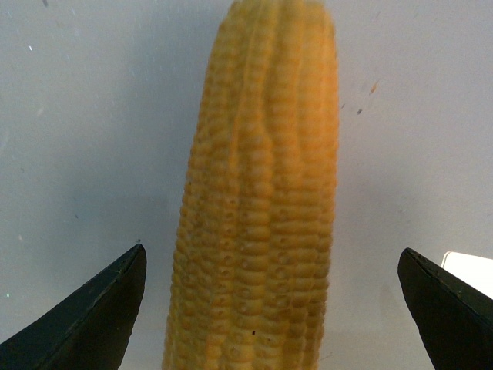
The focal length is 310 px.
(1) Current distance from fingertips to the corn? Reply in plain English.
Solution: The corn lies roughly 33 millimetres from the fingertips.
